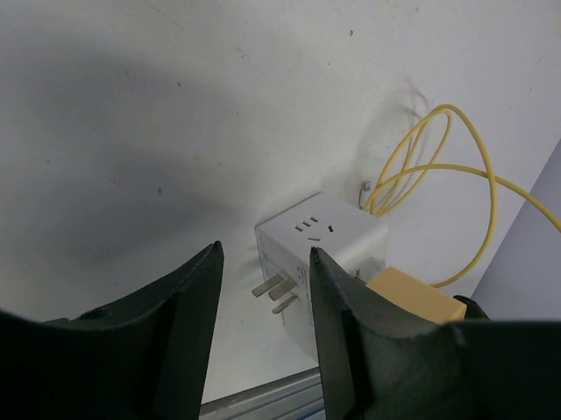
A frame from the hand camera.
Which way should the wrist shift in the image, right or left, to go from hovering above the wired yellow connector @ [443, 109] to hovering above the white socket block @ [324, 222]? Answer in JSON.
=> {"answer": "left"}
If the white socket block @ [324, 222] got shoved away from the wired yellow connector @ [443, 109], would it move to the right from the camera's view? Answer in JSON.
=> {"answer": "no"}
